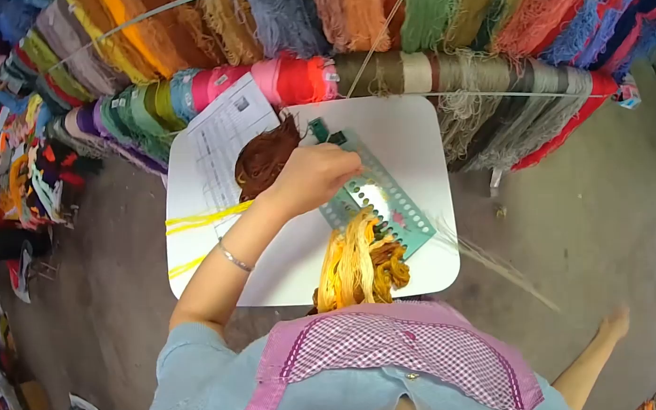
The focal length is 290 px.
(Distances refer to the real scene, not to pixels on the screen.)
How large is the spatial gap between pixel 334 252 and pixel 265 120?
0.29 metres

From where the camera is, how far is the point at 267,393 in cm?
19.3

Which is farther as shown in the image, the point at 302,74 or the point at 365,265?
the point at 302,74

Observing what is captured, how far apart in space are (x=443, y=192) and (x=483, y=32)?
0.32 m

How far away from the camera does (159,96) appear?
561 mm

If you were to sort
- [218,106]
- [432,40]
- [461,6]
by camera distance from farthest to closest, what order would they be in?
[218,106]
[432,40]
[461,6]

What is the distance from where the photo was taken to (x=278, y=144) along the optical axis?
20.32 inches

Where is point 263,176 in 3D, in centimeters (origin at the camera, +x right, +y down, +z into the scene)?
(-11.8, -5.1, 52.0)

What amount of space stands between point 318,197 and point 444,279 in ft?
0.90

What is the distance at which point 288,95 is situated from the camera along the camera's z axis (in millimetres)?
541

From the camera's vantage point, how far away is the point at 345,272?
460mm

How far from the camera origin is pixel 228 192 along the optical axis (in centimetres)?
56.0

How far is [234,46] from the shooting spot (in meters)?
0.48

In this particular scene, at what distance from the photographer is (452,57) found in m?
0.46

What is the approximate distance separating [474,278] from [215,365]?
151.0cm

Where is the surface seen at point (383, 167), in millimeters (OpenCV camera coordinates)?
(99, -68, 513)

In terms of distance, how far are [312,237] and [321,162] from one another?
0.19 meters

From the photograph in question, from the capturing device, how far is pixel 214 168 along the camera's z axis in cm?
57.2

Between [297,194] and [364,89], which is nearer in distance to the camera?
[297,194]

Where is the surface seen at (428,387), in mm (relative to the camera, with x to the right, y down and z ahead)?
(74, 148, 187)

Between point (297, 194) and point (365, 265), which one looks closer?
point (297, 194)

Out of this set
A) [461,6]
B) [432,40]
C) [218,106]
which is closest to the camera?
[461,6]

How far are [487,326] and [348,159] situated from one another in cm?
131.1
